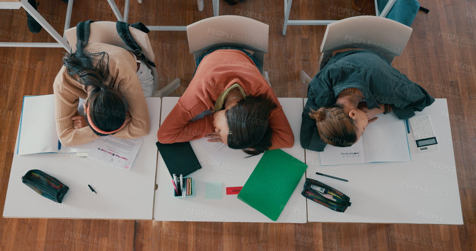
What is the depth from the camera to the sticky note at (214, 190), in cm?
151.7
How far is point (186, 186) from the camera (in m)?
1.502
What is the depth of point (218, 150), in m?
1.571
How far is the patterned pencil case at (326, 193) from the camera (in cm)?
147.5
